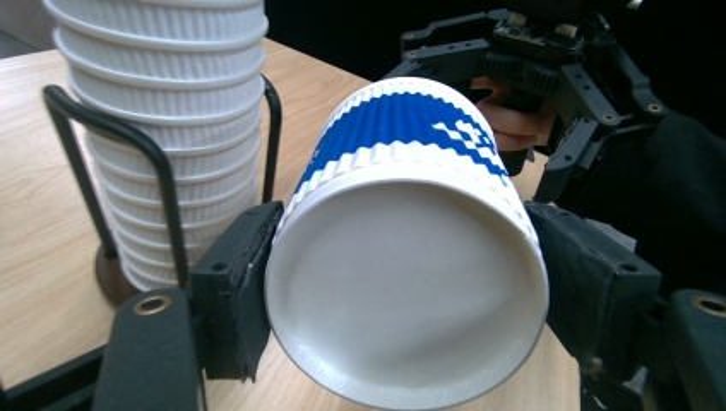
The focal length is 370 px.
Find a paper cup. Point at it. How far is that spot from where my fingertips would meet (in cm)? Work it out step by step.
Where the fingertips would meet: pixel (395, 230), depth ≈ 11.4 cm
Paper cup: pixel (406, 279), depth ≈ 7.2 cm
Ahead = object depth - fingertip depth = 7.2 - 11.4 = -4.2 cm
Right of the fingertips ≈ -0.1 cm
Down from the fingertips ≈ 0.7 cm
Total distance = √(ahead² + right² + down²) = √((-4.2)² + (-0.1)² + 0.7²) = 4.3 cm
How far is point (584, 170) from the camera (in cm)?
15.8
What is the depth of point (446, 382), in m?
0.079
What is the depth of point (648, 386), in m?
0.063
